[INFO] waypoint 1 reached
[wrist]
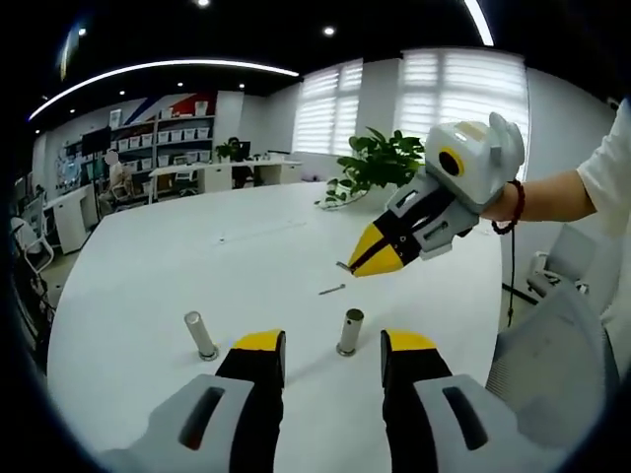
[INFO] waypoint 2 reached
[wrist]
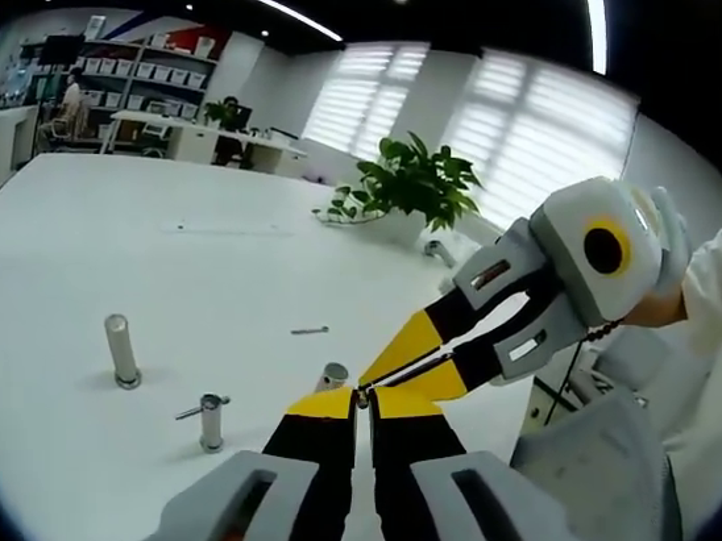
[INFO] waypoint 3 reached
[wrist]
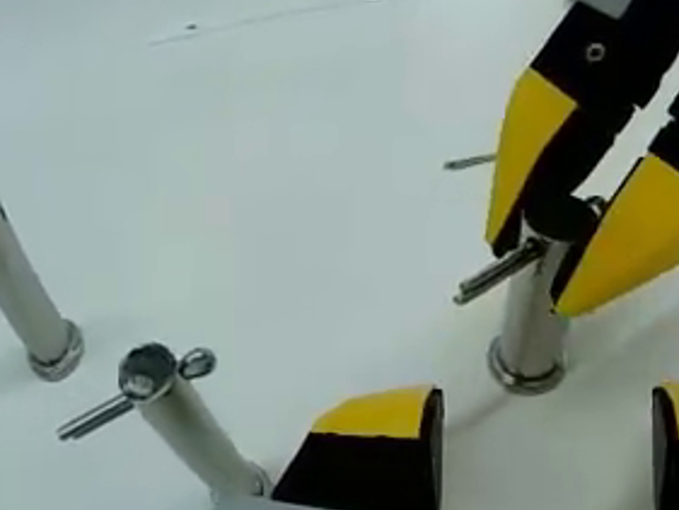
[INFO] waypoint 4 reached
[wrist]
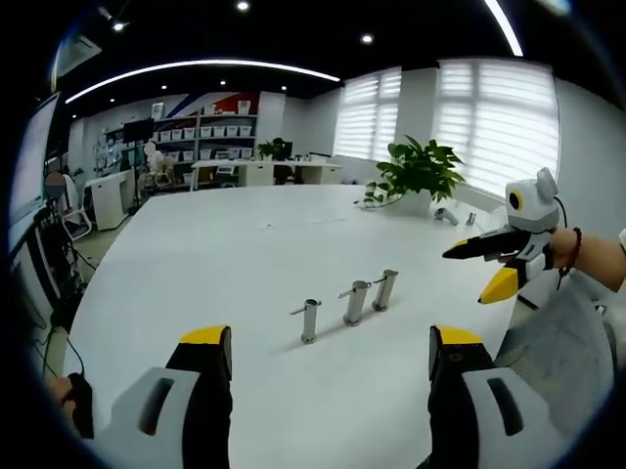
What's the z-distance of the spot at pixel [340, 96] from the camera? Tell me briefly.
Close to 3.855 m.
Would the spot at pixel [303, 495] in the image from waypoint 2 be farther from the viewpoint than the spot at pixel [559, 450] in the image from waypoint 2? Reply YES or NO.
NO
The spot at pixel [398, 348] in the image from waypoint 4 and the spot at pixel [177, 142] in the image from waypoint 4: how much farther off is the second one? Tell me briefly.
3.365 m, approximately.
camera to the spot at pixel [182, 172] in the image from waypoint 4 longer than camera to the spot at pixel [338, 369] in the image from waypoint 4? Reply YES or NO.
YES
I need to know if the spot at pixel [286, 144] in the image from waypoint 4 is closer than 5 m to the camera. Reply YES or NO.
YES
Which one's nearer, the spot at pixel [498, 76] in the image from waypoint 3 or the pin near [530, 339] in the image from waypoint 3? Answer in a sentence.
The pin near [530, 339] in the image from waypoint 3 is nearer.
